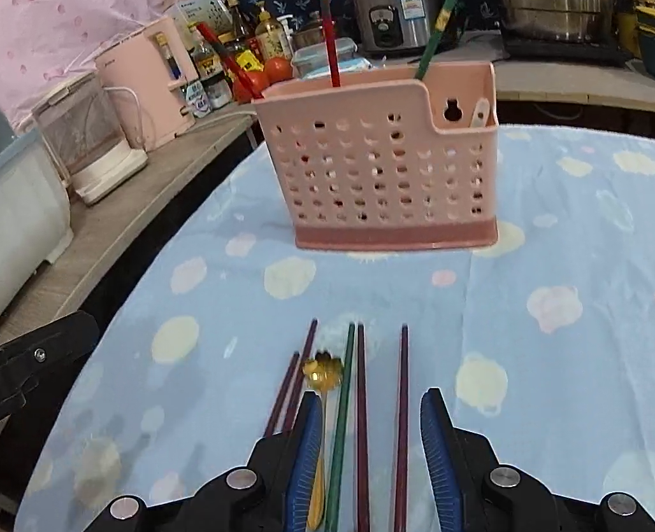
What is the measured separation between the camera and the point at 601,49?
1.858ft

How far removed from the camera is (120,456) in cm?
25.4

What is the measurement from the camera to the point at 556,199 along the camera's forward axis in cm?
33.5

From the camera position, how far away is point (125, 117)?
666mm

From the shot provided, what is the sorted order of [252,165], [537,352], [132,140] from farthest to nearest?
[132,140], [252,165], [537,352]

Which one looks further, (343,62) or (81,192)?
(343,62)

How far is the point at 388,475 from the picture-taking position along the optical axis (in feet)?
0.650

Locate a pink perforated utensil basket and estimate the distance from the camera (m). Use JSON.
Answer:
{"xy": [387, 165], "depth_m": 0.293}

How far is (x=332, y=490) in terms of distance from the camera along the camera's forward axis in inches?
7.79

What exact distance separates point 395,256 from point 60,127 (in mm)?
661

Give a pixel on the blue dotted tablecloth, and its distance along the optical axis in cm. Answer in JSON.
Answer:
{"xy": [591, 363], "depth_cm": 20.4}

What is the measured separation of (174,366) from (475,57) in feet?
2.698

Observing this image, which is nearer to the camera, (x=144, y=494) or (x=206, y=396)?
(x=144, y=494)

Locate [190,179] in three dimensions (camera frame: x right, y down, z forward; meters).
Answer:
(-0.201, -0.129, 0.548)

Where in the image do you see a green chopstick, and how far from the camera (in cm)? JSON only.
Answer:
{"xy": [336, 452], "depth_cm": 21.5}

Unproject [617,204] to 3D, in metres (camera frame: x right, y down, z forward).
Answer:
(0.281, -0.069, 0.310)

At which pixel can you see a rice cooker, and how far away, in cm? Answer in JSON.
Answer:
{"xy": [400, 9], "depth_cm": 75.2}

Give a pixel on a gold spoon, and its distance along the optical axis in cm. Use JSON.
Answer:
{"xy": [322, 382], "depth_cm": 25.4}

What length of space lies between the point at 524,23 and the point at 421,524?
2.883 ft

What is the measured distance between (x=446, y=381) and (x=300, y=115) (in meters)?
0.217

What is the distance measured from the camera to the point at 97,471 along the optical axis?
24.8cm

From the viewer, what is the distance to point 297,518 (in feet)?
0.235
